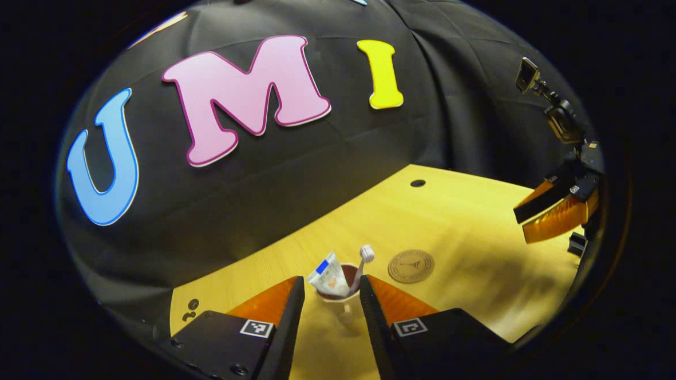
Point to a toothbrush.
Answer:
(366, 255)

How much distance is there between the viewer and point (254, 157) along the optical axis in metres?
0.39

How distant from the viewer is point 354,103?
1.604ft

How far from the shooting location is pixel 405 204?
51.0 centimetres

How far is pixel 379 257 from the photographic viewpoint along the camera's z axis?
1.160 feet

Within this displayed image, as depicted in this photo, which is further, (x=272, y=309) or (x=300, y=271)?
(x=300, y=271)

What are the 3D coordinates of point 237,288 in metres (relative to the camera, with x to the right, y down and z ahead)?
(-0.247, 0.275, 0.341)

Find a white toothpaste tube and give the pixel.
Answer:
[327, 274]

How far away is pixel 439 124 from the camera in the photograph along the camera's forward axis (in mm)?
736

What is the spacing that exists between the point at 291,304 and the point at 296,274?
0.31m

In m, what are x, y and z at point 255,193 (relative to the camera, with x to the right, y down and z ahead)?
(-0.203, 0.008, 0.420)

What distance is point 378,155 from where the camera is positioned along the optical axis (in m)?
0.61

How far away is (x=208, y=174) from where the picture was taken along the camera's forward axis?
335 millimetres

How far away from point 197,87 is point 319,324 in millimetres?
580

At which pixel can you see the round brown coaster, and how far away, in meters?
(411, 265), 0.308 meters

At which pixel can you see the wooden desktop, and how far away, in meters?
[469, 226], 0.341 meters

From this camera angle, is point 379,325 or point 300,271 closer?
point 379,325

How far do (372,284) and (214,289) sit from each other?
47.4 centimetres

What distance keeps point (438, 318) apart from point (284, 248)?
464 mm

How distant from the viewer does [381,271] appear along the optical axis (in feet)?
1.04

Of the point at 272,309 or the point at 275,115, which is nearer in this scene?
the point at 272,309

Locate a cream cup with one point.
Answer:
(338,298)
